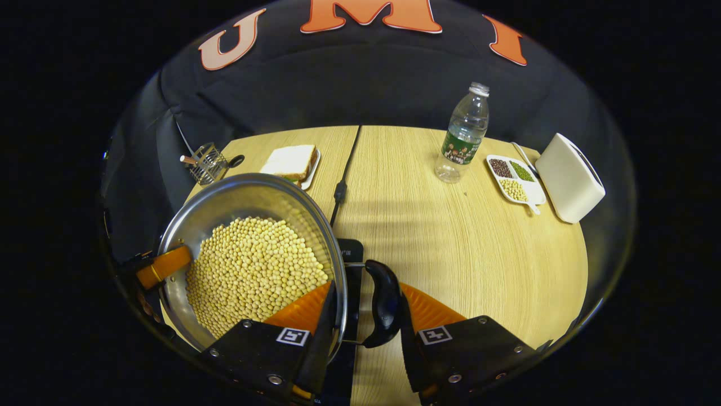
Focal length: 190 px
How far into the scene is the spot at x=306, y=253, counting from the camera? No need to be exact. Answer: 186 millimetres
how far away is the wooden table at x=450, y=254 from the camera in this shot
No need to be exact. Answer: 246 millimetres
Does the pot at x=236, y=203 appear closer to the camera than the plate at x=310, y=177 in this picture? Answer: Yep
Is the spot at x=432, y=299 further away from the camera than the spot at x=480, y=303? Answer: Nope
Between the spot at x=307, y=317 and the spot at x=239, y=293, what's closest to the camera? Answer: The spot at x=307, y=317
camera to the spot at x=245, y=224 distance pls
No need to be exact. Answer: 204 millimetres
